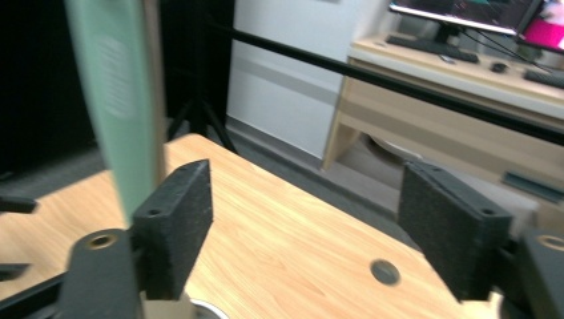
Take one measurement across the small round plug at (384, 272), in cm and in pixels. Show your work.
True size ~ 4.7 cm
Edges: (372, 266), (399, 279)
Size in pixels = sqrt((399 - 372)**2 + (279 - 266)**2) = 30 px
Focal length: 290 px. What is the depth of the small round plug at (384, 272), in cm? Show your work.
Depth = focal length * true size / size in pixels = 290 * 4.7 / 30 = 45.4 cm
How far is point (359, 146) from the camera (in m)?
2.098
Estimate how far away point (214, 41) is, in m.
1.548
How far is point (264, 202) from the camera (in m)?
0.583
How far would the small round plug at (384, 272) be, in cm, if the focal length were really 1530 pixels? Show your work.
Depth = focal length * true size / size in pixels = 1530 * 4.7 / 30 = 239.7 cm
